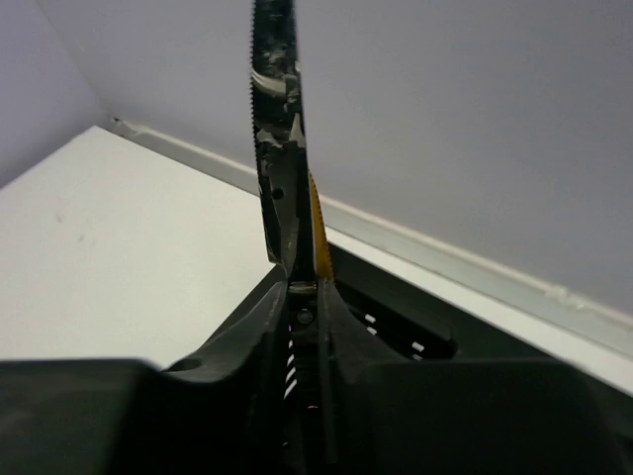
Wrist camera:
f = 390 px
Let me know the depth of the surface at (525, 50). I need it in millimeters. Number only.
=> 202
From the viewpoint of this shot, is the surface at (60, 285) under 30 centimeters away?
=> Nope.
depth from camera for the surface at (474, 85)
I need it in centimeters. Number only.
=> 23.2
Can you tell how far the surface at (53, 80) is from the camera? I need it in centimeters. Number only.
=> 50.6
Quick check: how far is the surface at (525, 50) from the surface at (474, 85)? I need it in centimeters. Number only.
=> 3.4
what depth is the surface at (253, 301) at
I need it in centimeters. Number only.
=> 17.2
